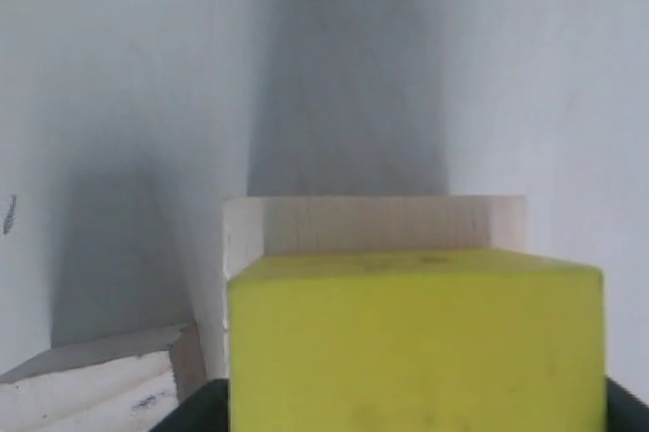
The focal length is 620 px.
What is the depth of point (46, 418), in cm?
17.5
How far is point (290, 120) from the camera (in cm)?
23.0
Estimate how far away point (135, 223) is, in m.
0.223
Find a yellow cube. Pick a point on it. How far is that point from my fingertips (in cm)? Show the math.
Where the fingertips would meet: pixel (407, 423), depth ≈ 12.0 cm
Yellow cube: pixel (419, 392), depth ≈ 8.9 cm
Forward = object depth - fingertip depth = 8.9 - 12.0 = -3.1 cm
Right of the fingertips ≈ 0.1 cm
Down from the fingertips ≈ -1.3 cm
Straight-line distance = sqrt(forward^2 + right^2 + down^2) = sqrt((-3.1)^2 + 0.1^2 + (-1.3)^2) = 3.4 cm
